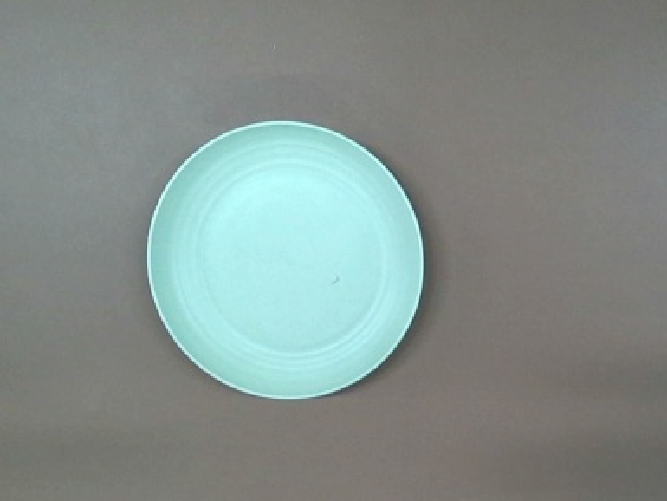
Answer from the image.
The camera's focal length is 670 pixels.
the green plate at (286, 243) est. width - 226mm
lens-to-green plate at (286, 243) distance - 561mm
